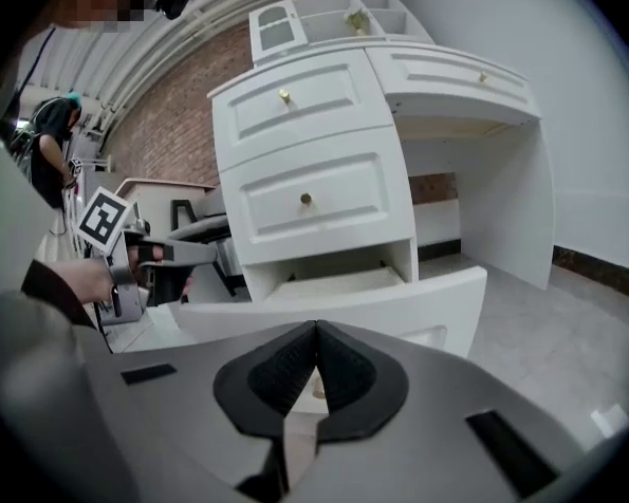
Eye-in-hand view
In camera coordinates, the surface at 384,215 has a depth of 27.9 centimetres.
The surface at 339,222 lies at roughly 29.9 centimetres from the camera.
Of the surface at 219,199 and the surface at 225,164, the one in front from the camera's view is the surface at 225,164.
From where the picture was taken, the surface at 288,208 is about 30.3 centimetres away.
